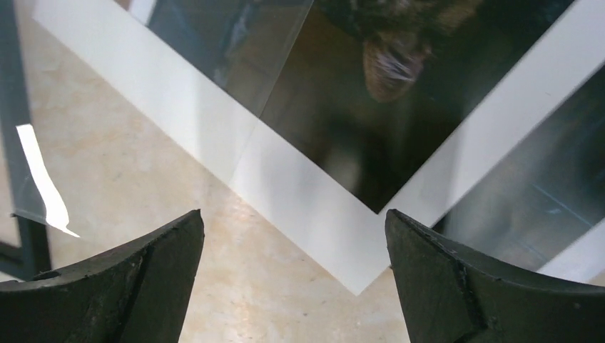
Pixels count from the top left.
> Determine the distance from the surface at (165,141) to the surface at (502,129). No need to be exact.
20 cm.
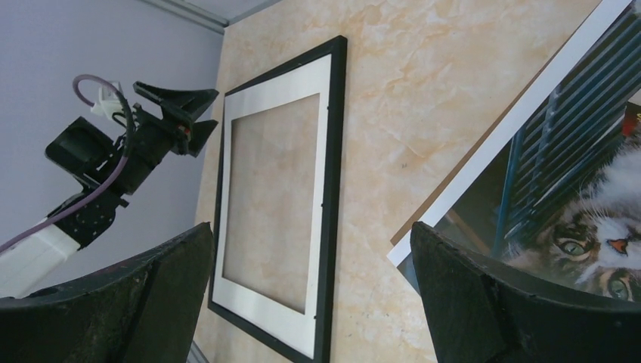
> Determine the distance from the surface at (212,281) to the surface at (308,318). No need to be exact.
29 cm.
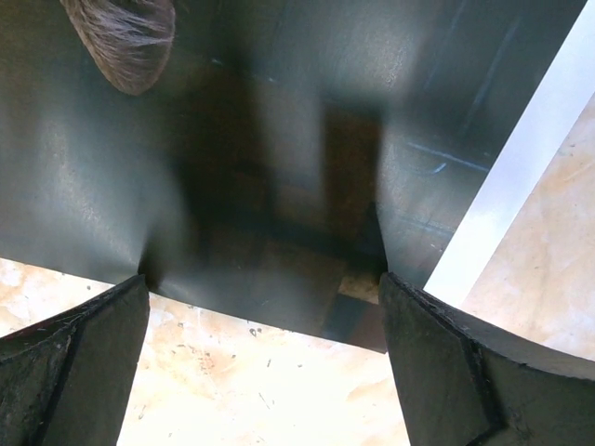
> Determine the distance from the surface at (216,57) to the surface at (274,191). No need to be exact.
5 cm.
